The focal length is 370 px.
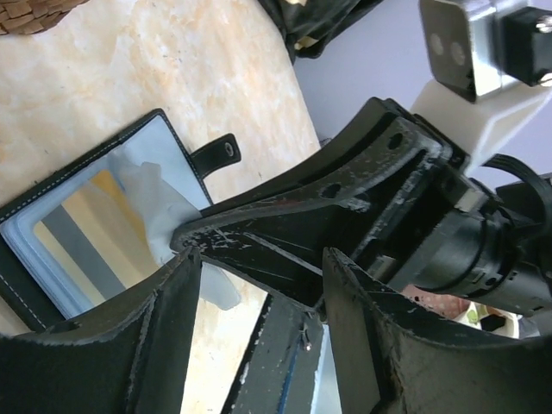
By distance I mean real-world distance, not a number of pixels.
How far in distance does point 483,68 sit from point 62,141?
18.9 centimetres

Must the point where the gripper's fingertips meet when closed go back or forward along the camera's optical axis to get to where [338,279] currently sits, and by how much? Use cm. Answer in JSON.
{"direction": "back", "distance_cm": 3.2}

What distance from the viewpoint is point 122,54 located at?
23.4 cm

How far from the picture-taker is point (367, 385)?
86 mm

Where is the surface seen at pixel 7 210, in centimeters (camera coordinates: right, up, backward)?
(-10.9, -0.2, -14.5)

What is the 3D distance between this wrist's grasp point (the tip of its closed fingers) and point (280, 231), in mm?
27

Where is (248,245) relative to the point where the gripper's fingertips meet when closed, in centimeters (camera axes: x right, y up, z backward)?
(-0.7, 0.1, -2.8)

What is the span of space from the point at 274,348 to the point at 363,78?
516 millimetres

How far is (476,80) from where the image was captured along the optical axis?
0.146 m

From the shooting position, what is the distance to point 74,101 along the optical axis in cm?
19.1

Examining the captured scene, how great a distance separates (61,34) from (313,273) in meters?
0.183

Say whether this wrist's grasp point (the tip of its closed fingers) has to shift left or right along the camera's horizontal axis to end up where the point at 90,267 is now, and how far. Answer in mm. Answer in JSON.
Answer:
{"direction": "left", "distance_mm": 84}

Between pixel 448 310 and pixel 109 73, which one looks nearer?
pixel 109 73

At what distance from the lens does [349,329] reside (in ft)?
0.339

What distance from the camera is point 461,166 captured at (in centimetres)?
15.3

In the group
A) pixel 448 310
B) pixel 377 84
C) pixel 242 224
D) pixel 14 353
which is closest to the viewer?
pixel 14 353

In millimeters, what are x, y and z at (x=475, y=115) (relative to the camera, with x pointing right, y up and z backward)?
(80, 37, -152)

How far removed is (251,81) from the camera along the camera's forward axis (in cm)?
43.0

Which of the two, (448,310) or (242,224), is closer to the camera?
(242,224)

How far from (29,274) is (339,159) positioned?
0.141 meters

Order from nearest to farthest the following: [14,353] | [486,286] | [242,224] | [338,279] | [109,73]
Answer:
[14,353] < [338,279] < [242,224] < [486,286] < [109,73]

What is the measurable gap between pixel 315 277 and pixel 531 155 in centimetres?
60.9

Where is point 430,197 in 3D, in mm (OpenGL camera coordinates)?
(65, 4, -158)

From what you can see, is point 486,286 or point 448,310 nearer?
point 486,286

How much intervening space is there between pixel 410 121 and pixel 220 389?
20.9 cm

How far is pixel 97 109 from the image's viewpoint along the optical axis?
20.4 cm

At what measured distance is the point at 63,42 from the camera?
19.2 cm
